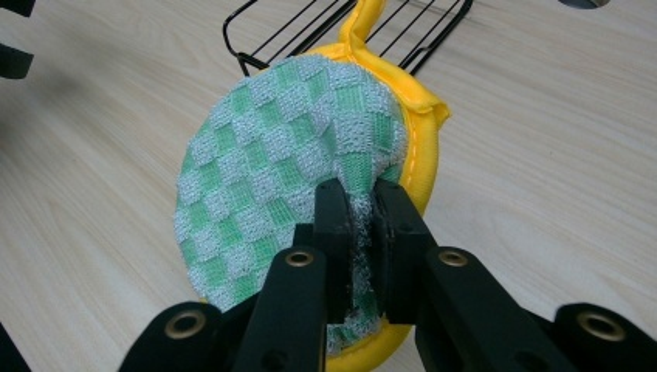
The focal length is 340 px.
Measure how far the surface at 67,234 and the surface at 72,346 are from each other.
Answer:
8.3 cm
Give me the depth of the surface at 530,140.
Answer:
24.7 cm
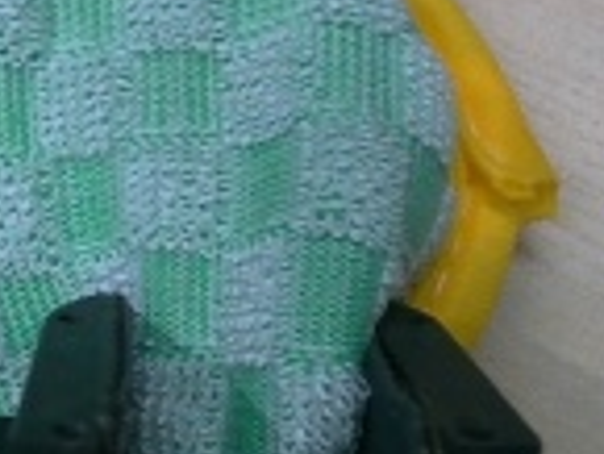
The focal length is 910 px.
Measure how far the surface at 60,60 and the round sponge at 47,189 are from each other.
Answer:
1.3 cm
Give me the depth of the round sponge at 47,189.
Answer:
8.6 cm
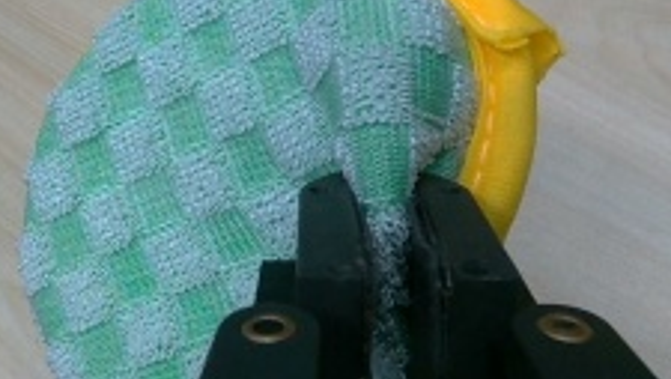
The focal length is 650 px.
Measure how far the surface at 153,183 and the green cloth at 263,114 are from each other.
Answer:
2.8 cm
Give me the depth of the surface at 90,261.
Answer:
12.7 cm
